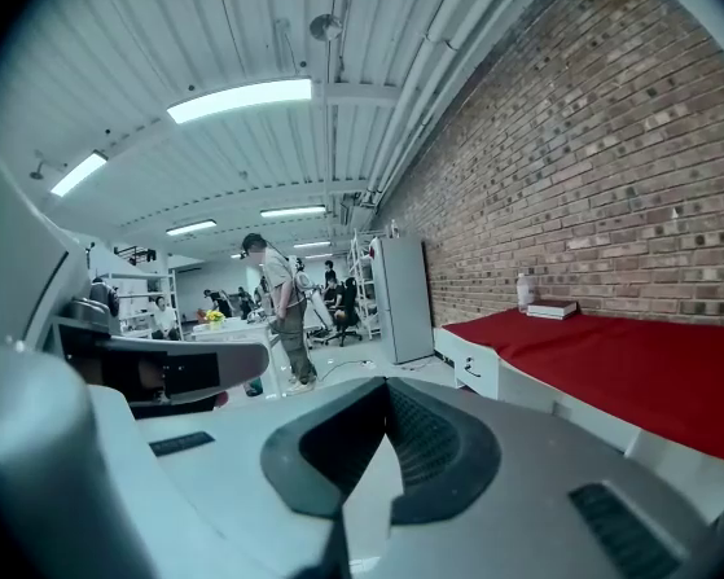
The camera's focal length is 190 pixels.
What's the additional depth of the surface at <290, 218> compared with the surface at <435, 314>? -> That's about 2.05 meters.
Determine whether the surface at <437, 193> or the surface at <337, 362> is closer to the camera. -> The surface at <437, 193>, it seems.
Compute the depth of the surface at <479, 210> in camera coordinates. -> Close to 1.26 meters.
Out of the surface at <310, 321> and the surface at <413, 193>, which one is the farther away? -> The surface at <310, 321> is the farther one.
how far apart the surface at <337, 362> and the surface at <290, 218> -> roughly 3.39 meters
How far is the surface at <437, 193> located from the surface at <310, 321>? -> approx 2.73 meters
